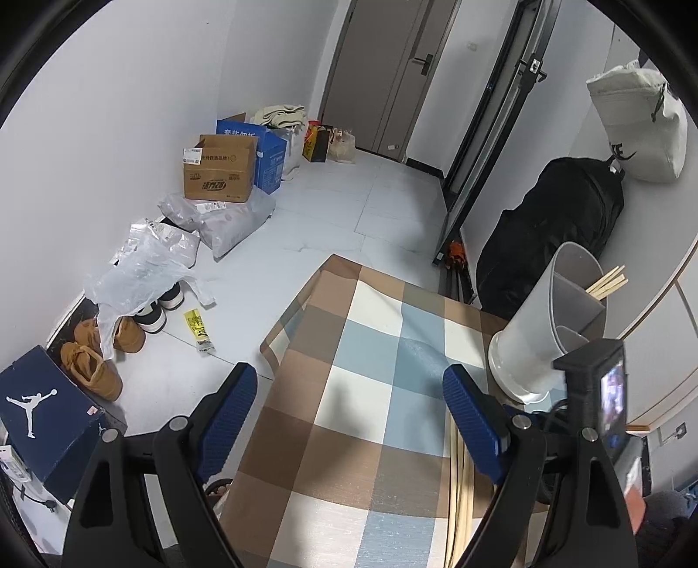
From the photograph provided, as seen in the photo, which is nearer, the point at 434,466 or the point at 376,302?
the point at 434,466

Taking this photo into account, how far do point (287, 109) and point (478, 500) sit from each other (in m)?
1.49

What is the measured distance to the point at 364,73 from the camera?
1688 millimetres

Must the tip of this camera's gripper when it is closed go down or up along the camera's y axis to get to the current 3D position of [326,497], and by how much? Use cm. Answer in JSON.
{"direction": "down", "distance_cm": 12.0}

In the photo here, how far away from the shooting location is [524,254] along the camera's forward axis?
48.2 centimetres

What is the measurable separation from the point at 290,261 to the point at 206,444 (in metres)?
0.93

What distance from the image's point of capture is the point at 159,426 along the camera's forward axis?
1.533 ft

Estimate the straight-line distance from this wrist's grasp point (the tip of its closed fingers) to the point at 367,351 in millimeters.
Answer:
148

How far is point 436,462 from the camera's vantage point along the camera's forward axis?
0.676 ft

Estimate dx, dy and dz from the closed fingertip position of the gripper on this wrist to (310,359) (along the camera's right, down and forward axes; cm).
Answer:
(-3.5, 2.4, 12.0)

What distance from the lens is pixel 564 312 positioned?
239mm

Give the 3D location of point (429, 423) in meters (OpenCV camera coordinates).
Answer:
(0.080, 0.122, 0.234)

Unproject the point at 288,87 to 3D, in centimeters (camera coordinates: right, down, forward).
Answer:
(-40.0, -142.4, 138.0)

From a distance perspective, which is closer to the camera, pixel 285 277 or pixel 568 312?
pixel 568 312

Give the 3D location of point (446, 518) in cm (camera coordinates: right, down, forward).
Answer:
(8.8, 19.5, 16.7)

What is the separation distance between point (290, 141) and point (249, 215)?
541 mm

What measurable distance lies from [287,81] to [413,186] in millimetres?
1199

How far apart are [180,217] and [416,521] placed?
3.475ft

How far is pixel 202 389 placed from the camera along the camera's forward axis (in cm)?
56.9

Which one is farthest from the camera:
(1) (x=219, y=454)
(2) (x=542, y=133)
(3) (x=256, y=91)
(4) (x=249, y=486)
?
(3) (x=256, y=91)

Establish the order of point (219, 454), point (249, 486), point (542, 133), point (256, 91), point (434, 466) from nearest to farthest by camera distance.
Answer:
point (219, 454) < point (249, 486) < point (434, 466) < point (542, 133) < point (256, 91)

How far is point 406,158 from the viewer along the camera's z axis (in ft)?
7.09

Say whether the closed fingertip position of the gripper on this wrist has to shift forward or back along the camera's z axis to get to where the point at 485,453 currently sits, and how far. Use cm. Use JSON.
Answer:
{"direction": "back", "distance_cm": 6.3}

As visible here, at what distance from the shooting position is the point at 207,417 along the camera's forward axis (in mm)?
73

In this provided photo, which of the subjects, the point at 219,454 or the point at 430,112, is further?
the point at 430,112

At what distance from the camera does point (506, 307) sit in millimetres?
540

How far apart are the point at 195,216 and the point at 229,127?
461 mm
